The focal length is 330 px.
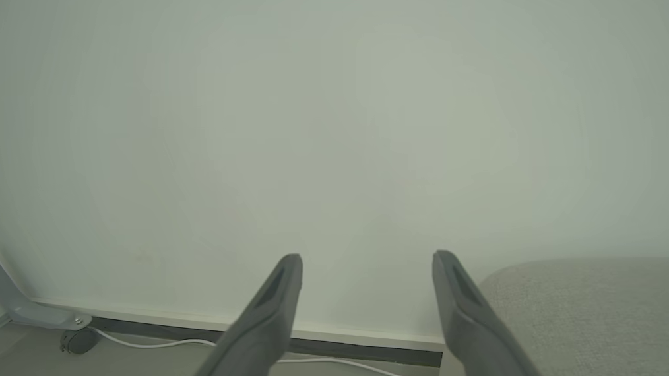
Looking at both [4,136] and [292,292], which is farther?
[4,136]

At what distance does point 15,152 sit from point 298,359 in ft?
2.13

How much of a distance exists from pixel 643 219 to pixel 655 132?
0.12 metres

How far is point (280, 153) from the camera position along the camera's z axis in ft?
1.65

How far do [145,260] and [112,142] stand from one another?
24.0cm

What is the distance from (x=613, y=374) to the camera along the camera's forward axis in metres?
0.18

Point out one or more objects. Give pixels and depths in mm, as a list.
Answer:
- seat (634,338): 198 mm
- grey bracket (20,308): 755 mm

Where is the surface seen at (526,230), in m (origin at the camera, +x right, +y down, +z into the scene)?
(0.282, 0.061, 0.454)

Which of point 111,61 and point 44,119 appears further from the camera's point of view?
point 44,119

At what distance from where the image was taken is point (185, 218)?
59.7 cm

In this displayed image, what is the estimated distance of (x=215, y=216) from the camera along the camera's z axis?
580 mm

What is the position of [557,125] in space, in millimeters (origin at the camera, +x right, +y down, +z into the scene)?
(277, -79, 394)

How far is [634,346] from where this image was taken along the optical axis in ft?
0.63

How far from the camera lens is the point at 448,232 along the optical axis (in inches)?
19.17

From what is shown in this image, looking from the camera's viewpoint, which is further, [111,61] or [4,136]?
[4,136]

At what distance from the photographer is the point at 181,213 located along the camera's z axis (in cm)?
59.5

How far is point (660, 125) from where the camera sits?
36.2 cm

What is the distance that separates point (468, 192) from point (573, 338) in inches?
10.34
